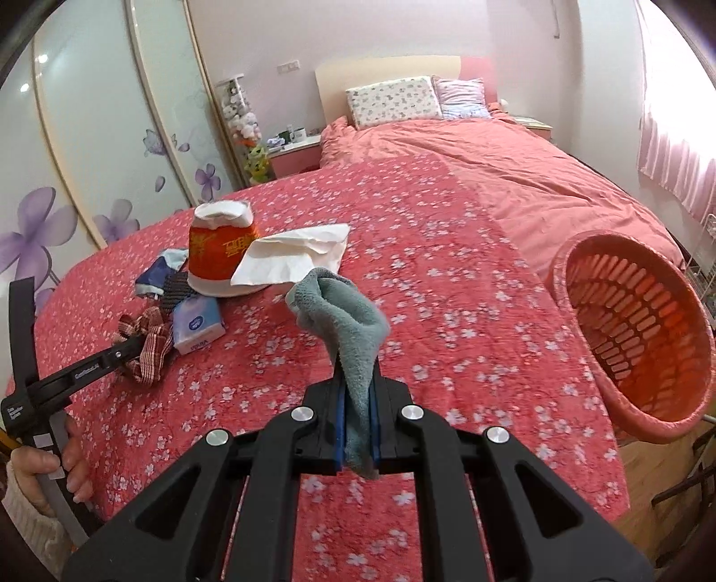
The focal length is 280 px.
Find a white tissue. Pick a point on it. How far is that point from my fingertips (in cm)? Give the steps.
Where the fingertips would meet: pixel (361, 368), depth ≈ 12.9 cm
White tissue: pixel (282, 257), depth ≈ 21.5 cm
Forward = object depth - fingertip depth = 21.5 - 12.9 = 8.6 cm
Right of the fingertips ≈ -6.3 cm
Down from the fingertips ≈ -6.4 cm
Straight-line distance = √(forward² + right² + down²) = √(8.6² + (-6.3)² + (-6.4)²) = 12.4 cm
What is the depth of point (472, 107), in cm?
162.5
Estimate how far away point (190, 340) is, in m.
0.21
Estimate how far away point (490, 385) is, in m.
0.16
